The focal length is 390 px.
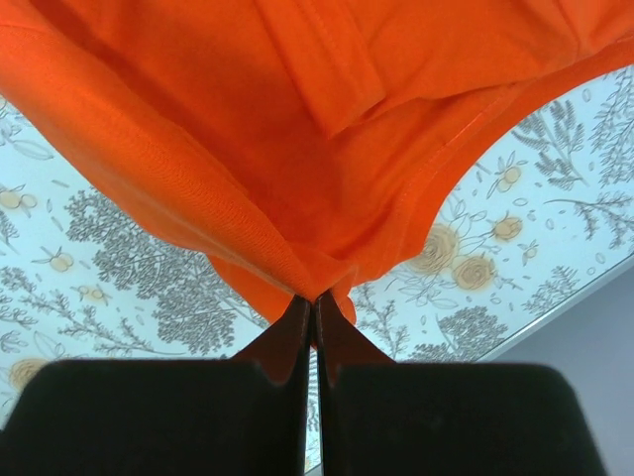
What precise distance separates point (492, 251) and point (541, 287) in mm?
56

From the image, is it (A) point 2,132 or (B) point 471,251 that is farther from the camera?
(B) point 471,251

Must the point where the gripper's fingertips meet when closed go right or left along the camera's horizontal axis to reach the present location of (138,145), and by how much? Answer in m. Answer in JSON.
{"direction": "left", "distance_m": 0.071}

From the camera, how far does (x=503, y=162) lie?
248 mm

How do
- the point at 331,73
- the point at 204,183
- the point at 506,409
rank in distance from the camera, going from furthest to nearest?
the point at 331,73
the point at 204,183
the point at 506,409

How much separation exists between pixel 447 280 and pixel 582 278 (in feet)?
0.355

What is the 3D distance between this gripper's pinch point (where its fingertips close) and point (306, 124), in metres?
0.112

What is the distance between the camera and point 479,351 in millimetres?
315

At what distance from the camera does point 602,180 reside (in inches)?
10.22

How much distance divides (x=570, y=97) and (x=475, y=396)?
0.267 m

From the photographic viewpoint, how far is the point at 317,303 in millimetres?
120

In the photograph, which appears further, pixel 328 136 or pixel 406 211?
pixel 406 211

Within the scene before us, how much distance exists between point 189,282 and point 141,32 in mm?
151

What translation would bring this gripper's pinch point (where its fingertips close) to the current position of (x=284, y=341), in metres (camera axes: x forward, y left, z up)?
(-0.060, 0.006, -0.004)

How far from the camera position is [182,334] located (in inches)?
11.13

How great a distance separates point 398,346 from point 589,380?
0.473 ft

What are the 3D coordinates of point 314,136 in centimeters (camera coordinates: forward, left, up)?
(22.4, 0.2, 6.1)

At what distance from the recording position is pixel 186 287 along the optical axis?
266mm

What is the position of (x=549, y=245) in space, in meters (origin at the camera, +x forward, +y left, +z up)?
(0.278, -0.167, -0.002)

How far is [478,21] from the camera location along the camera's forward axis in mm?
202

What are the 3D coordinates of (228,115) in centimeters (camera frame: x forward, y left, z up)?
(21.5, 4.9, 7.0)

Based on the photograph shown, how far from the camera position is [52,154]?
8.73 inches

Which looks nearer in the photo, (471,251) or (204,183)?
(204,183)

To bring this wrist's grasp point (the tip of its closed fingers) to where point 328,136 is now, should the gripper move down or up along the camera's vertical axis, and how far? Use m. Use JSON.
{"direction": "up", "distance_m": 0.079}

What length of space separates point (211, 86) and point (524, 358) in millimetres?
315

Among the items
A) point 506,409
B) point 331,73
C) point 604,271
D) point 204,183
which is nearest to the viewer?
point 506,409

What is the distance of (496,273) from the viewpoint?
0.284 m
